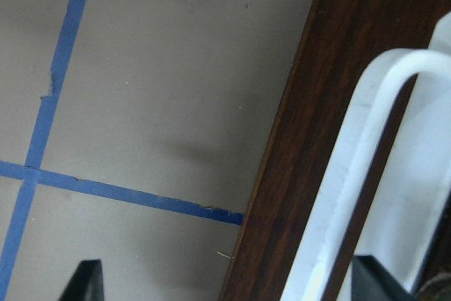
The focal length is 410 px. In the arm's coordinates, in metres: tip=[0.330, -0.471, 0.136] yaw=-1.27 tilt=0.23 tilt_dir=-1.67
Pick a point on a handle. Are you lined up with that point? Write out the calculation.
Handle: at (387, 168)
Spot straight below the gripper: (170, 163)
Error right in the picture ~ 0.063 m
Error up in the picture ~ 0.037 m
Picture right, in the arm's axes = (cos(yaw), sin(yaw)) = (cos(-1.27), sin(-1.27)) = (0.296, -0.955)
Picture up, in the arm's axes = (-sin(yaw), cos(yaw)) = (0.955, 0.296)
Move = error right * picture right + error up * picture up = 0.063 * (0.296, -0.955) + 0.037 * (0.955, 0.296) = (0.054, -0.049) m
Goal = tip + move = (0.330, -0.471) + (0.054, -0.049) = (0.384, -0.520) m
Length of the move = sqrt(0.054**2 + (-0.049)**2) = 0.073 m
Lined up (within 0.02 m)? 0.073 >= 0.02, so no
